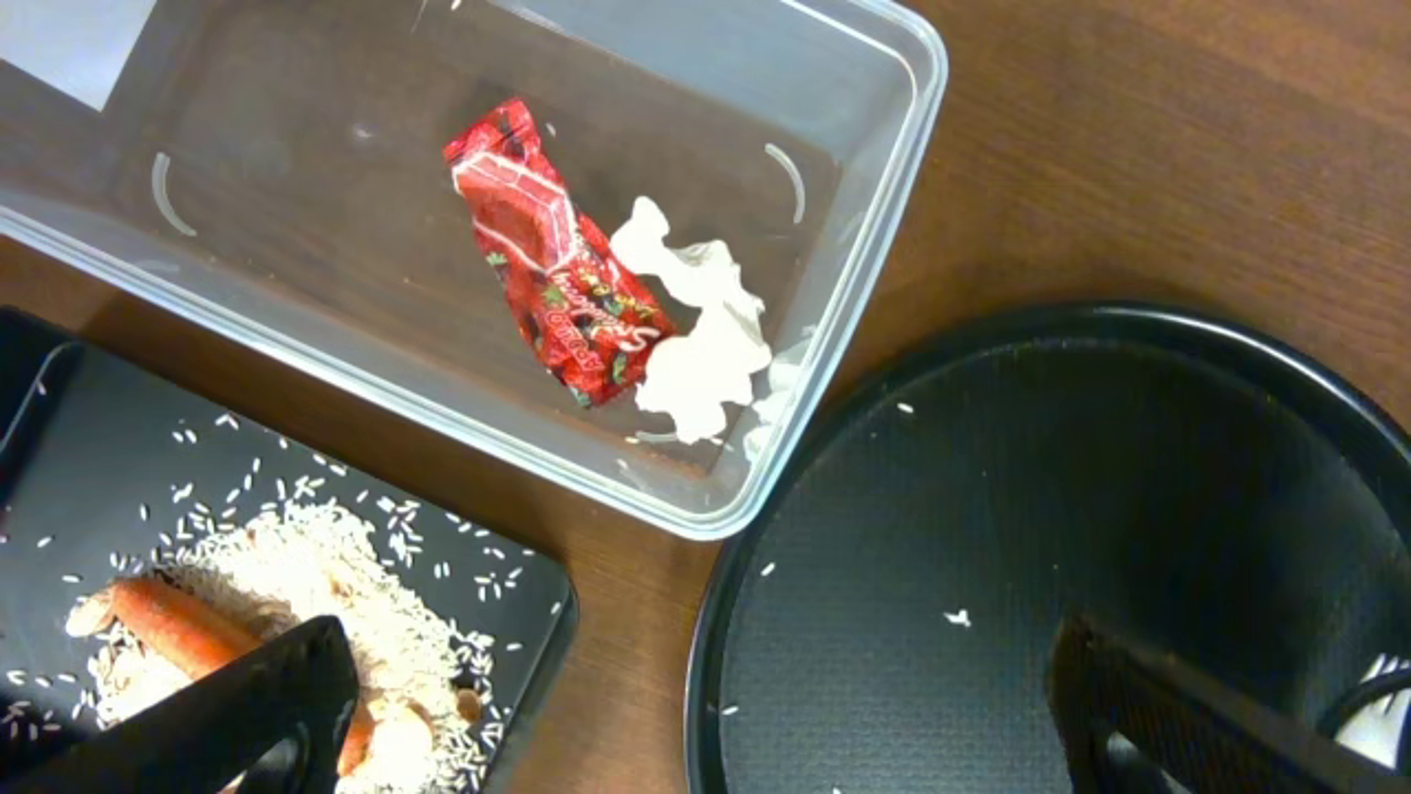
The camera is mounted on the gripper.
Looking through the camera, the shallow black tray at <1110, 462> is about 32.6cm away.
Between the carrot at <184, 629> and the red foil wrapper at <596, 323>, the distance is 21.0cm.
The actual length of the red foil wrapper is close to 12.9cm.
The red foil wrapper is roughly 4.7cm across.
